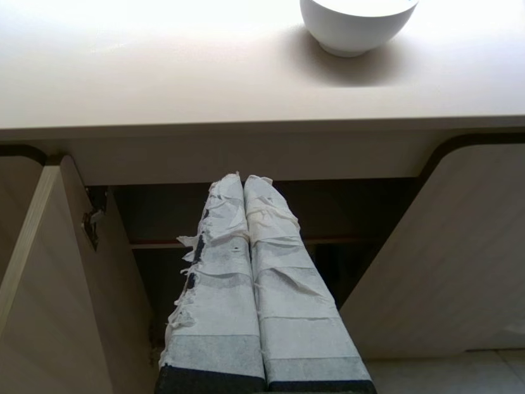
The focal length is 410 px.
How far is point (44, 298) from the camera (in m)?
0.377
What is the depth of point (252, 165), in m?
0.437
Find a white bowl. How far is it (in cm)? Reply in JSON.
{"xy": [352, 30], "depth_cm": 38.1}
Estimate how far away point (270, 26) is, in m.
0.477
